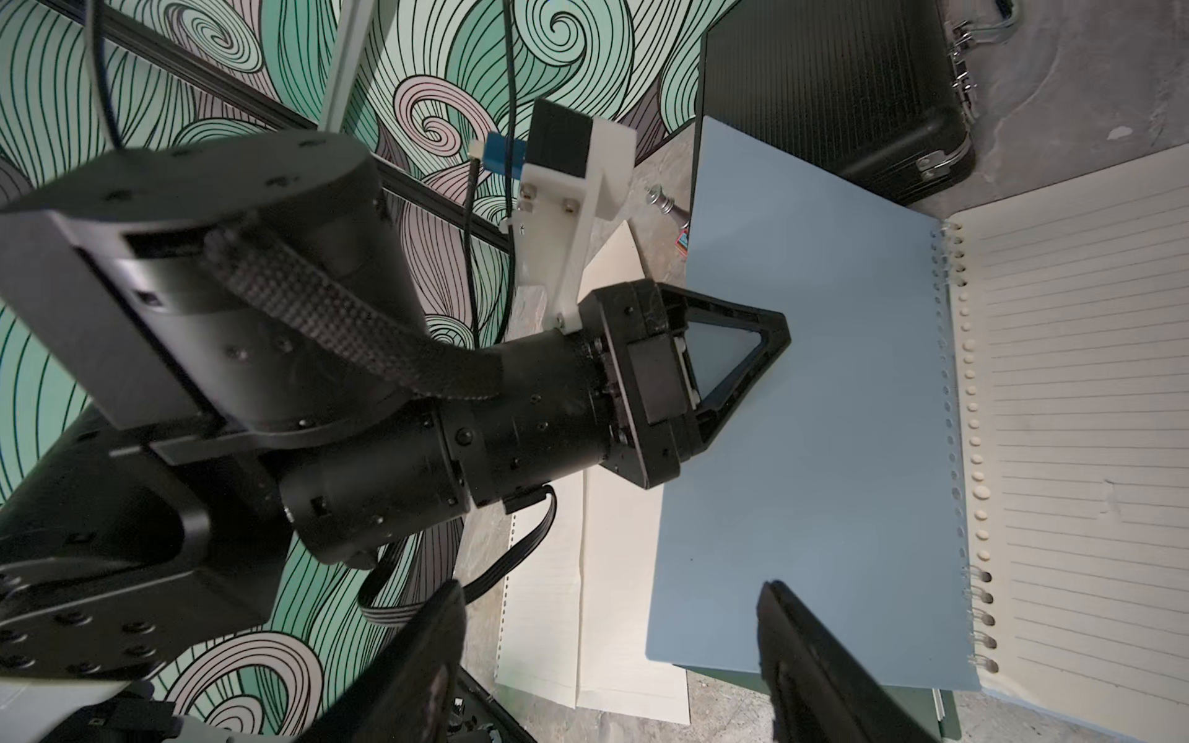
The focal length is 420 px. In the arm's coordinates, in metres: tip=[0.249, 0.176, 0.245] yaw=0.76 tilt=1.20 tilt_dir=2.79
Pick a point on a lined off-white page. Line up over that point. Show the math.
Lined off-white page: pixel (1071, 303)
Spot straight below the gripper: (904, 620)
Offset right in the image ≈ 0.112 m
Offset up in the image ≈ 0.141 m
Image right, in the arm's axes = (cos(yaw), sin(yaw)) = (cos(0.76), sin(0.76)) = (0.725, 0.689)
Image up, in the arm's axes = (-sin(yaw), cos(yaw)) = (-0.689, 0.725)
Move = offset right × image right + offset up × image up = 0.112 × (0.725, 0.689) + 0.141 × (-0.689, 0.725) = (-0.016, 0.179) m
Target = tip + move = (0.249, 0.176) + (-0.016, 0.179) = (0.233, 0.355) m
Distance to move = √((-0.016)² + 0.179²) = 0.180 m
Lined up already (within 0.02 m)? 0.180 ≥ 0.02, so no
